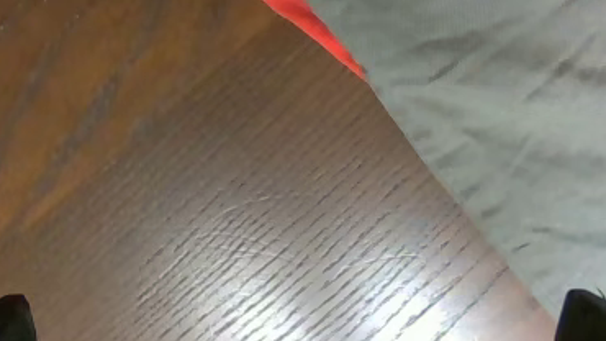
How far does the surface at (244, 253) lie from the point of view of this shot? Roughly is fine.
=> 0.23 m
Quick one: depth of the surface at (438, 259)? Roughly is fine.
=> 0.24 m
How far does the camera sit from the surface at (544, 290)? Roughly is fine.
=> 0.24 m
